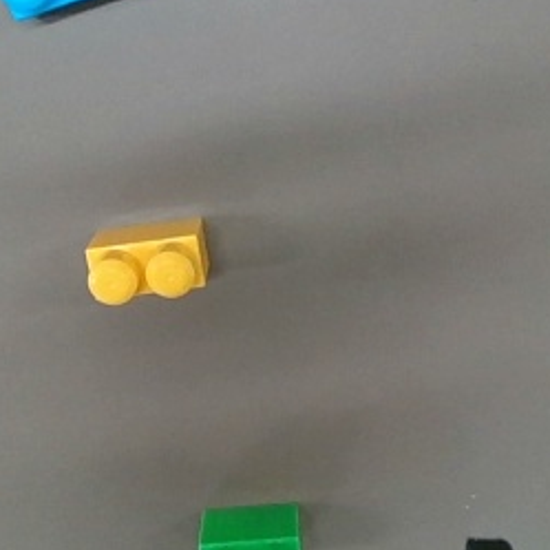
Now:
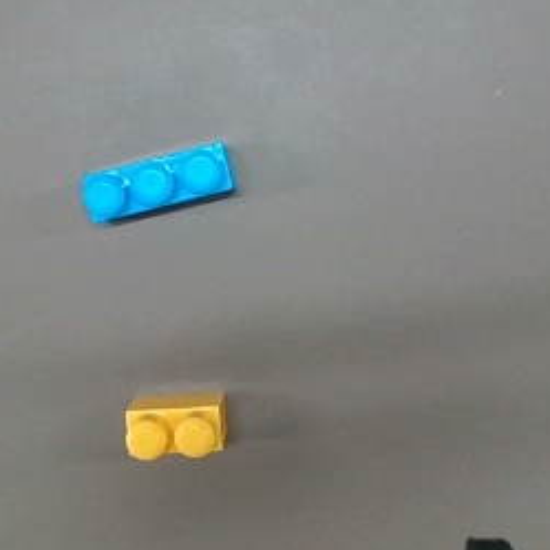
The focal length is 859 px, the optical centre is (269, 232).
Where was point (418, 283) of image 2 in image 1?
[428, 69]
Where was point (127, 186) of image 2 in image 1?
out of view
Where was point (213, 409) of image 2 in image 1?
[189, 239]
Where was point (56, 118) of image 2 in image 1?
out of view
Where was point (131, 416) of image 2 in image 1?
[93, 254]
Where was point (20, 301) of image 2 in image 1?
out of view
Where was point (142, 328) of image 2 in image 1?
[95, 148]
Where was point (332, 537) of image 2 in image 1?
[339, 370]
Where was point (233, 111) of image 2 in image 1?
out of view
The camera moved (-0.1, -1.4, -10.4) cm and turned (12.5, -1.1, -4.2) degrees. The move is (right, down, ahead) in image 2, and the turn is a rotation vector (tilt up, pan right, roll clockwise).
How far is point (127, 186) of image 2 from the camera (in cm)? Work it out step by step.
Match in image 1: out of view, so can't triangulate
Depth: about 54.7 cm
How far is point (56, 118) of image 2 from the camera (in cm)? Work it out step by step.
Match in image 1: out of view, so can't triangulate
Depth: about 58.5 cm
